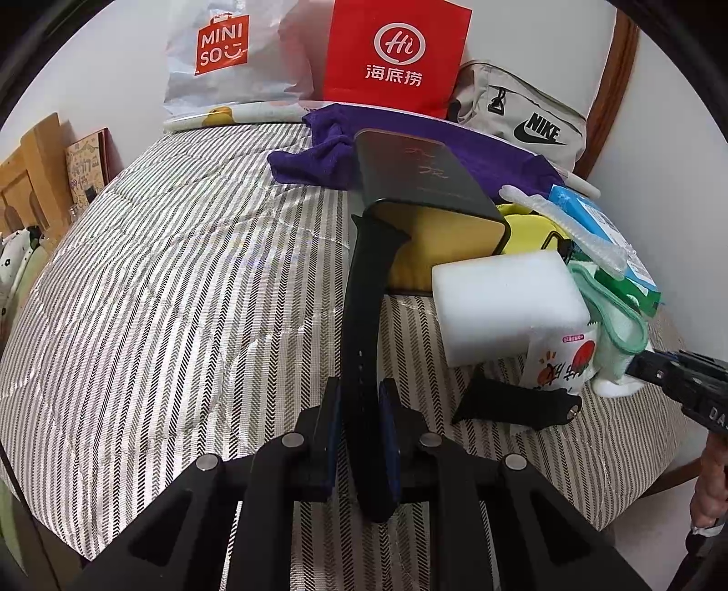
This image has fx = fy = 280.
Input: how about the surface at [408, 209], is it farther than 6 in from the camera
Return a boolean.
Output: False
Input: ok so the surface at [338, 508] and the spot near [423, 182], which one is further away from the camera in this shot
Output: The spot near [423, 182]
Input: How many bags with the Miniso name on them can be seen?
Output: There is one bag with the Miniso name.
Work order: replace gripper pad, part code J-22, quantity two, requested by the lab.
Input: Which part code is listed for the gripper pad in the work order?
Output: J-22
Input: So how far away from us is the spot near [371, 282] in this picture?
Output: 4.5 in
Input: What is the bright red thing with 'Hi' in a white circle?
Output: A red bag with Chinese lettering
Input: farther from camera: the white foam block near [505, 309] than the surface at [325, 280]? Return a boolean.
Output: False
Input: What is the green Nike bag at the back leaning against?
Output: The Nike bag is actually off-white, not green, and it sits by the wall.
